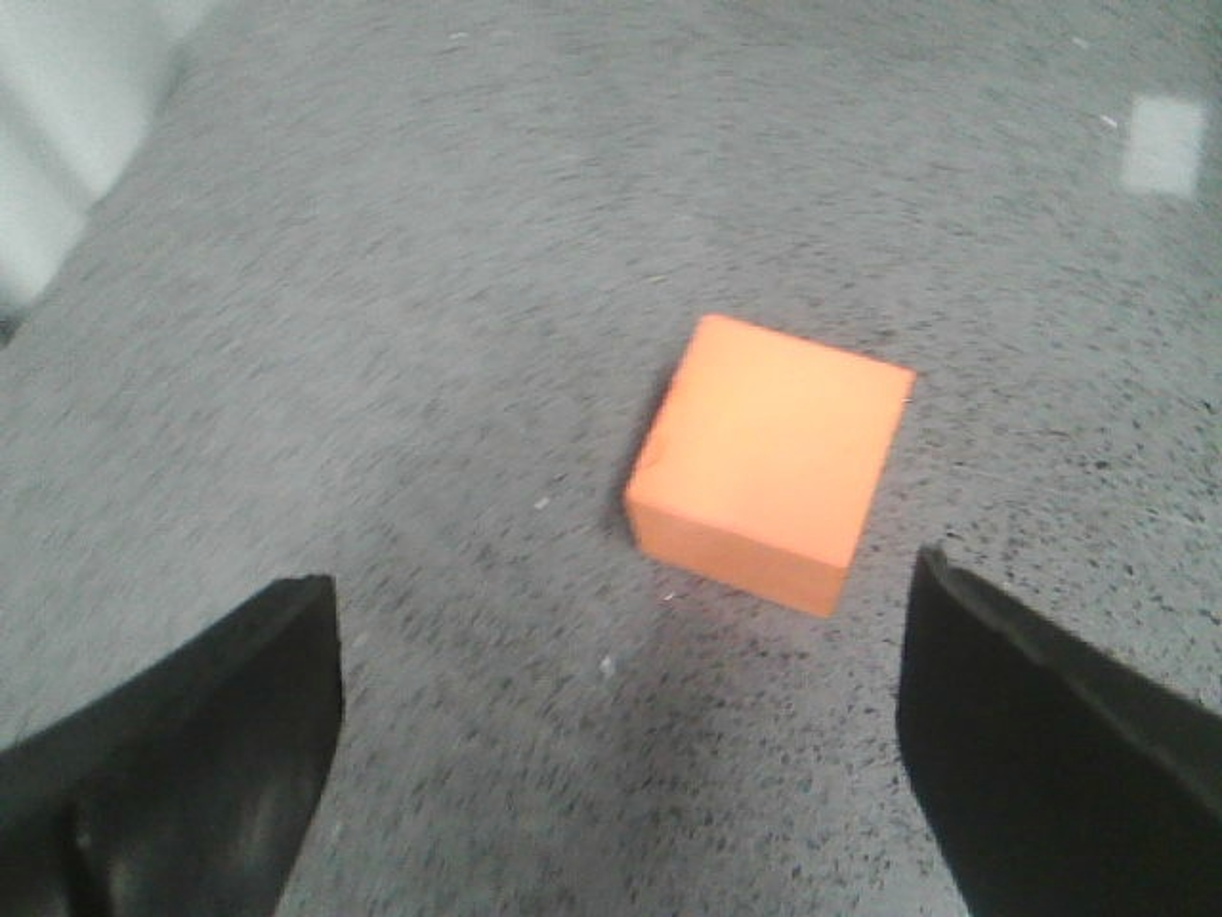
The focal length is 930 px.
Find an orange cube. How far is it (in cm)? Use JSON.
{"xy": [749, 495], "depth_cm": 24.9}
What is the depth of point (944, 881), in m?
0.26
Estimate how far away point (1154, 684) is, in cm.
8.1
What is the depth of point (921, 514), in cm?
30.2
